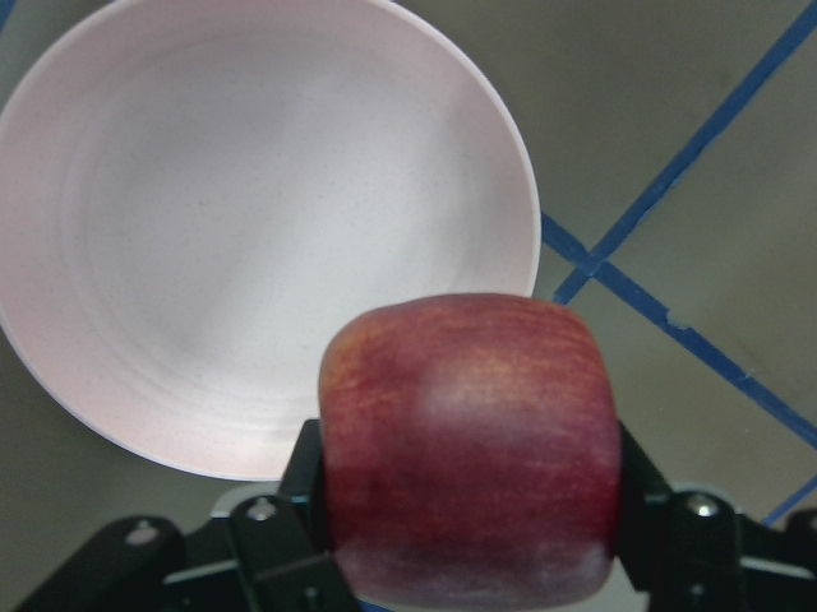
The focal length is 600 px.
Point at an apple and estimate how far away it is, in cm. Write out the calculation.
Pixel: (469, 426)
Endpoints: (325, 463), (619, 443)
Span in the image = sqrt((619 - 325)**2 + (463 - 443)**2) = 295 px
Real span ~ 5.9 cm
Depth = focal length * real span / span in the image = 600 * 5.9 / 295 = 12.0 cm
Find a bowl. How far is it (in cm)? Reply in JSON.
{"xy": [236, 175], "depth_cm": 22.4}
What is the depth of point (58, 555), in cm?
29.5
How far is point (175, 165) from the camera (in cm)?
21.8
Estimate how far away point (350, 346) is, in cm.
12.8
